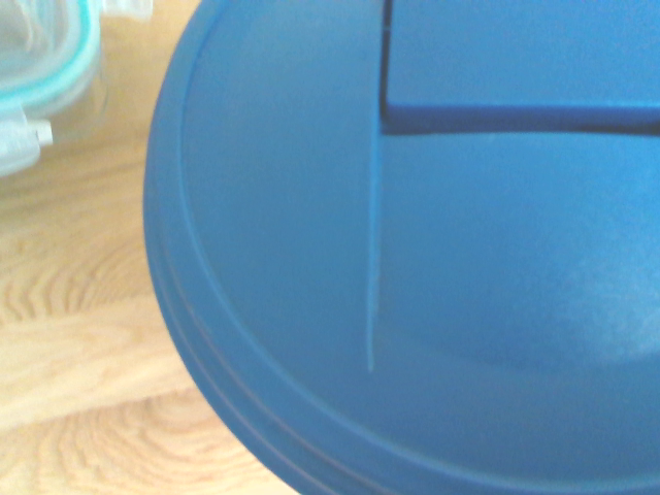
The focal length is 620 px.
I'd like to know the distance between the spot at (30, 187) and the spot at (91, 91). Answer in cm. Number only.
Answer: 6.6
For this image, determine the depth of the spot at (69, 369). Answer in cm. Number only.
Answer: 31.4
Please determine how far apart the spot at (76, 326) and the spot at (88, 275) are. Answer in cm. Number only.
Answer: 2.7
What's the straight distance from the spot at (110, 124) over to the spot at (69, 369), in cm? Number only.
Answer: 13.9
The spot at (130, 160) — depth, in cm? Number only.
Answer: 35.1
